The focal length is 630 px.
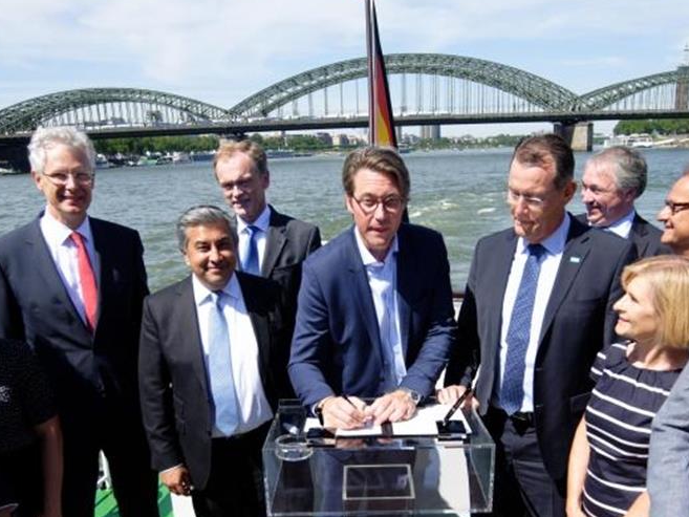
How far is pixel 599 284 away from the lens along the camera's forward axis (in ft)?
6.98

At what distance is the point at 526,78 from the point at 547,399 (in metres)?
81.3

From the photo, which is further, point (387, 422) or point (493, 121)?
point (493, 121)

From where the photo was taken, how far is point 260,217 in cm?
329

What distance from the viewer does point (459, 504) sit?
165 cm

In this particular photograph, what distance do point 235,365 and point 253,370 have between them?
7 centimetres

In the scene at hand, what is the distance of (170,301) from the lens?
2265 millimetres

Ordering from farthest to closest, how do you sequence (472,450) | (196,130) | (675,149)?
(675,149), (196,130), (472,450)

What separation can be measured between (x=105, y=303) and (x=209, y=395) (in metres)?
0.55

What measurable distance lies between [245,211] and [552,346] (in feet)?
5.65

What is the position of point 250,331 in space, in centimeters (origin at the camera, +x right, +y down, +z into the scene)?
(-34, 26, 228)

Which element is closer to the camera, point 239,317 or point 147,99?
point 239,317

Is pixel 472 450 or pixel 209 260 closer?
pixel 472 450

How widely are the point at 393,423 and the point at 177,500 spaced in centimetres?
208

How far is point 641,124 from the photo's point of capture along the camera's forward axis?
77291mm

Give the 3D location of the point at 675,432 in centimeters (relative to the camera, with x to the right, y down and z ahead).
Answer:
(83, 43, 161)

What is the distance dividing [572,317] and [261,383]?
3.59 feet

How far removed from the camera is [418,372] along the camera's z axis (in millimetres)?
2172

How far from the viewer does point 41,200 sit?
31.3 m

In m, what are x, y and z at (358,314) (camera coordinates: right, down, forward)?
(0.05, 0.19, 2.21)

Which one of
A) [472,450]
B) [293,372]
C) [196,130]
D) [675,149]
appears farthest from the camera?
[675,149]

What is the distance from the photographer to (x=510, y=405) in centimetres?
226

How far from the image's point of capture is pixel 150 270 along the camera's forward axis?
13.0 meters
